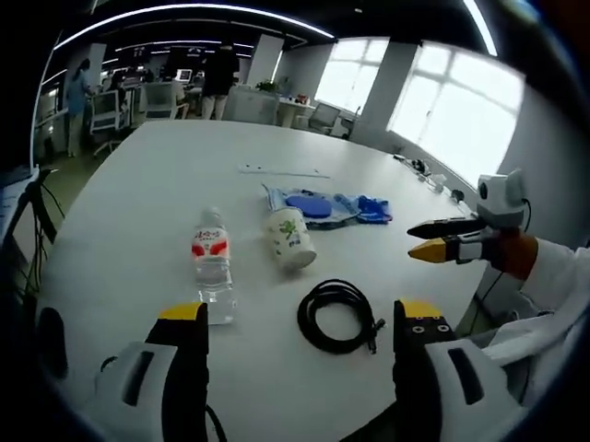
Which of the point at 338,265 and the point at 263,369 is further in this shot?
the point at 338,265

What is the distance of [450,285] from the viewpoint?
1.204 feet

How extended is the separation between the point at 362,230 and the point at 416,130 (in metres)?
2.58

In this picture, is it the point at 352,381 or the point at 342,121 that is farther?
the point at 342,121

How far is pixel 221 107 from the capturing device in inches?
85.86

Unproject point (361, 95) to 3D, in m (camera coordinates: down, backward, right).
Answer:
(-2.262, -2.897, 1.109)

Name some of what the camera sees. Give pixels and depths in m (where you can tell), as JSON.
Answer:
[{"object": "blue packet", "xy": [373, 209], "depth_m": 0.509}, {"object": "white desk", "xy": [138, 203], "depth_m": 0.285}, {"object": "coiled black cable", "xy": [338, 316]}, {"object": "paper cup", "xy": [290, 237], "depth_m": 0.270}, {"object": "blue disc", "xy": [313, 204], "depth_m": 0.432}, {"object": "clear water bottle", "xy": [212, 262]}]

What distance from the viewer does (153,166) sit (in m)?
0.39

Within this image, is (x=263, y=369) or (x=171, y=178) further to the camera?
(x=171, y=178)

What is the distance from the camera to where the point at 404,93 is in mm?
2145

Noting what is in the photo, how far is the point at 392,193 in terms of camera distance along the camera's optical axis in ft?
2.32

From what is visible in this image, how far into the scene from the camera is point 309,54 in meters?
3.96

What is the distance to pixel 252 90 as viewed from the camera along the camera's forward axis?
134.8 cm

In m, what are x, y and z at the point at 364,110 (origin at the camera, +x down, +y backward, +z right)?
(-1.877, -2.831, 1.091)

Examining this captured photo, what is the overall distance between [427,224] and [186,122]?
1.00m

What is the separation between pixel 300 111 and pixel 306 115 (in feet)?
0.45

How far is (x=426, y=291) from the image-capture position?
0.33 m

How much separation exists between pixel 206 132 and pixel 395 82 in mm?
2972
